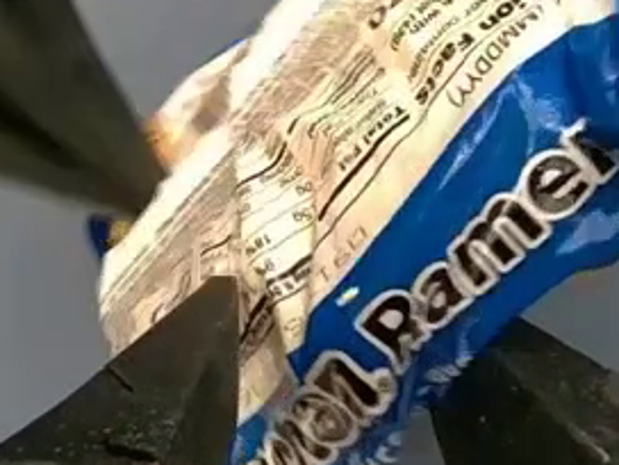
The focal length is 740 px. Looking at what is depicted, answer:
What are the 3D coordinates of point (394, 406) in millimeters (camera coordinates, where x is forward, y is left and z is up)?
(97, -11, -22)

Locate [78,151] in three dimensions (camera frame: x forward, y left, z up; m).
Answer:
(0.152, 0.048, 0.017)

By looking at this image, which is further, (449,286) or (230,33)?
(230,33)

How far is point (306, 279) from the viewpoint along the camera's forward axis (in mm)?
104

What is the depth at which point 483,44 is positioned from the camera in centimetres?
9.3

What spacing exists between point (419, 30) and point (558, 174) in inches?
1.27

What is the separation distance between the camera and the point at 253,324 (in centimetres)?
11.1

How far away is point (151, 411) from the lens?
0.067 meters

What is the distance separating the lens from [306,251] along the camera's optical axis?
0.105 metres

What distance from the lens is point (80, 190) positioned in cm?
15.7

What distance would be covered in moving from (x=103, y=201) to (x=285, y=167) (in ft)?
0.187

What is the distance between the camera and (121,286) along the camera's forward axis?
0.492 feet

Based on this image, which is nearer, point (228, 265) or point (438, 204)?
point (438, 204)

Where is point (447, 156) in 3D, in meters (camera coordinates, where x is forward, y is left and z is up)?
(0.091, -0.017, 0.009)

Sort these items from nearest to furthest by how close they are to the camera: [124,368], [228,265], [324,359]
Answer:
1. [124,368]
2. [324,359]
3. [228,265]

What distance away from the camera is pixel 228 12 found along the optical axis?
0.717 feet

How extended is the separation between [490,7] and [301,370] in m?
0.054

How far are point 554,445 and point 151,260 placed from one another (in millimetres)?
92

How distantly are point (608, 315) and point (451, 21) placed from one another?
0.196 feet

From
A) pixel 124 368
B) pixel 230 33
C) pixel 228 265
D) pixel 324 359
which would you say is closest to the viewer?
pixel 124 368

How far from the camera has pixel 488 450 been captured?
8.4 centimetres

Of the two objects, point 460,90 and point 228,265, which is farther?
point 228,265
